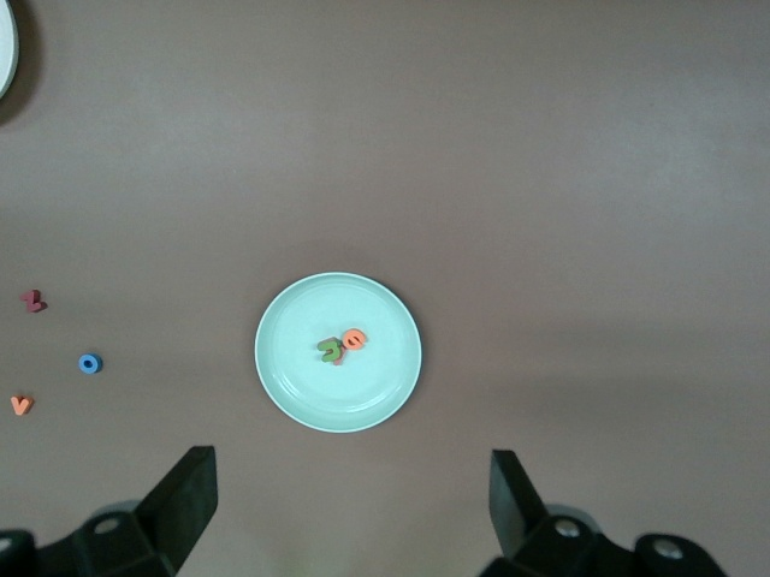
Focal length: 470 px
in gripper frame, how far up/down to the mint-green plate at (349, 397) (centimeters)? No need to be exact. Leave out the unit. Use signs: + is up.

-12

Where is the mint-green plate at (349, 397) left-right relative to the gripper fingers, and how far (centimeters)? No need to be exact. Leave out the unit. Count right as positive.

-3

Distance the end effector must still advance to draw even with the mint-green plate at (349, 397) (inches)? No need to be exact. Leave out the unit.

16

